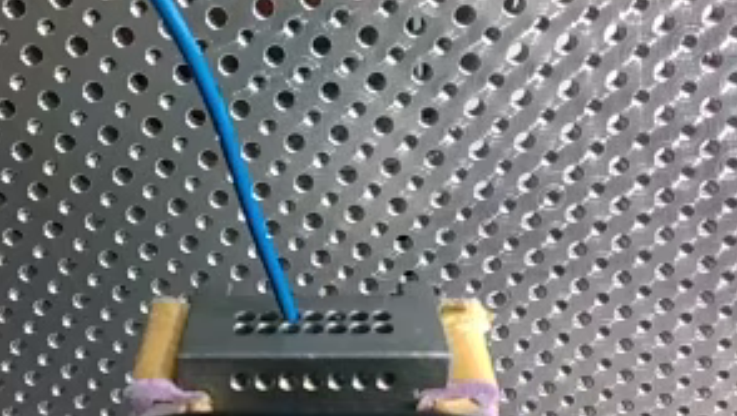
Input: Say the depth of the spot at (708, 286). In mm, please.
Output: 381 millimeters
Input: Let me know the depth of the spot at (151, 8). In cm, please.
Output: 30.4 centimeters
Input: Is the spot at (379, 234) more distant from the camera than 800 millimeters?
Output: no
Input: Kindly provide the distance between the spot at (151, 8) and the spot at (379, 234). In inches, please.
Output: 5.6 inches
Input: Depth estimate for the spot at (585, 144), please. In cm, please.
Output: 34.4 centimeters
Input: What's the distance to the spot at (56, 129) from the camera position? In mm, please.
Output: 322 millimeters
